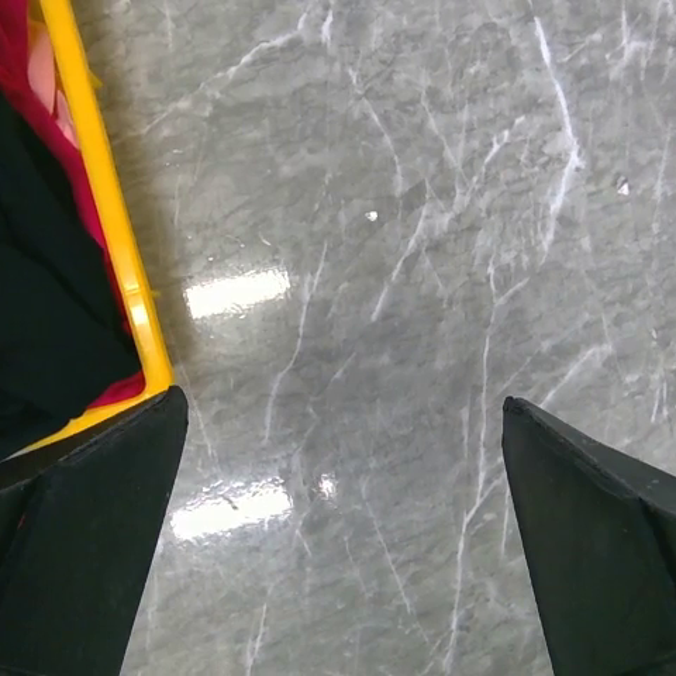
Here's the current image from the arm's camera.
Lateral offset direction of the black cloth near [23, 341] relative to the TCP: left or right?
Left

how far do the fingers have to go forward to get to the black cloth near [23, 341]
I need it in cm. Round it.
7 cm

